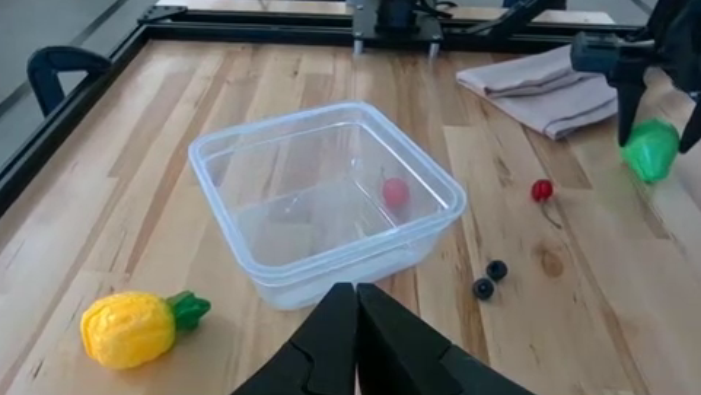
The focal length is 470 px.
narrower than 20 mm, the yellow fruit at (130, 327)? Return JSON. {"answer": false}
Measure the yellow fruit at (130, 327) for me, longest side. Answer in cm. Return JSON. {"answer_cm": 7.3}
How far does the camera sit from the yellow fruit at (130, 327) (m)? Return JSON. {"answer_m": 0.289}
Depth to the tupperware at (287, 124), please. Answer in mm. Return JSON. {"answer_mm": 413}
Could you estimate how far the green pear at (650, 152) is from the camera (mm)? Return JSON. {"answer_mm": 435}
